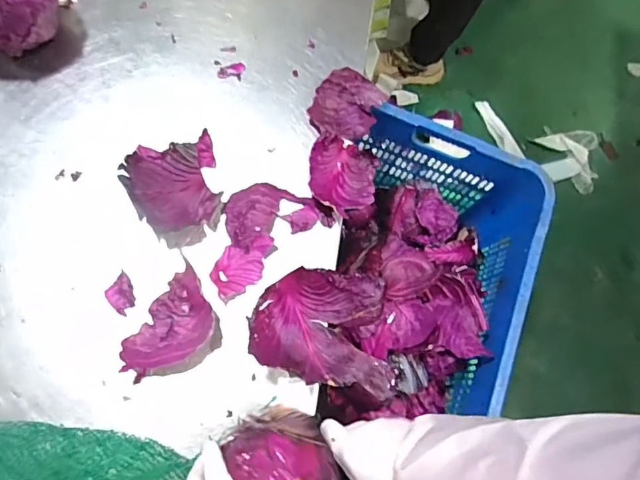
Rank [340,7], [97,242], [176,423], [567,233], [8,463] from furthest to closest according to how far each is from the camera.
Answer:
[567,233] → [340,7] → [97,242] → [176,423] → [8,463]

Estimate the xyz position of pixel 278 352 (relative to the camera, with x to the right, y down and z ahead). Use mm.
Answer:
(-46, 121, 509)

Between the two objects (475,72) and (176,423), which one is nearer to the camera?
(176,423)

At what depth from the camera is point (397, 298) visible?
0.831 meters

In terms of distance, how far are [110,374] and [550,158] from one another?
1459mm

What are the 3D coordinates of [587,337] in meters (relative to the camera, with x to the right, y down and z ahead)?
(0.720, 0.268, 1.374)

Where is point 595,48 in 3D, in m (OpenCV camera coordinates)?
(0.876, -0.614, 1.644)

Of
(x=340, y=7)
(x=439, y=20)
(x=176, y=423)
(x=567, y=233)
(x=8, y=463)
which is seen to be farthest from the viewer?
(x=567, y=233)

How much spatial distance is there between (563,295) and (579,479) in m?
1.209

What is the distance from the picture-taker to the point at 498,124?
5.057ft

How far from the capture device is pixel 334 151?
58.6 cm

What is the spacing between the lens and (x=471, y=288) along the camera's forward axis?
2.759ft

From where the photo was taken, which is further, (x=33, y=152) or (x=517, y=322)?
(x=517, y=322)

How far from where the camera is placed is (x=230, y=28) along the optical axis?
0.639 metres

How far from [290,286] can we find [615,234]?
4.290 feet

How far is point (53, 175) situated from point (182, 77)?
0.203 m

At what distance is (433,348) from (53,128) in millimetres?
629

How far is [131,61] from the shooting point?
1.988 feet

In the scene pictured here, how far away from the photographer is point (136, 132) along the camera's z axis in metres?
0.582

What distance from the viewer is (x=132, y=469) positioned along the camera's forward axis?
436 mm

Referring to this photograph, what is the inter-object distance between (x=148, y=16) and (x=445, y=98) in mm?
1123

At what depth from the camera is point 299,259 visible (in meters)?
0.562

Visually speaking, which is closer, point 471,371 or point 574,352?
point 471,371
